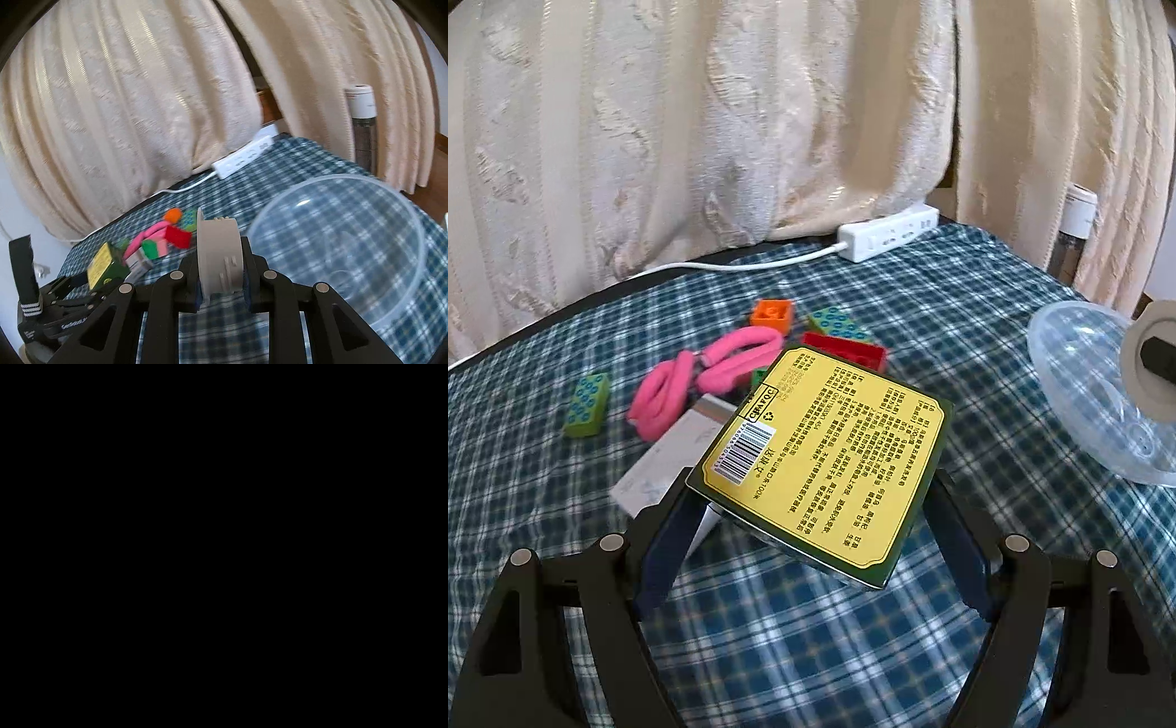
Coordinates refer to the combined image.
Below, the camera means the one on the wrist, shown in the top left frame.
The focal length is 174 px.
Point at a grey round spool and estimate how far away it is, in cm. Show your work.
Pixel: (218, 252)
Opposite edges: (197, 256), (243, 253)
Apparent span = sqrt((243 - 197)^2 + (256 - 253)^2) = 46 px
Physical span ≈ 2.5 cm
Distance = focal length * physical span / apparent span = 174 * 2.5 / 46 = 9.5 cm
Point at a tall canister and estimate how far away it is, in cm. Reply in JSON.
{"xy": [361, 126], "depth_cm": 38.9}
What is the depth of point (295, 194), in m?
0.246
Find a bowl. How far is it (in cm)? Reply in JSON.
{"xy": [336, 176], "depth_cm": 22.8}
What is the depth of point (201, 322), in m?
0.171
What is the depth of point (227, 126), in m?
0.384
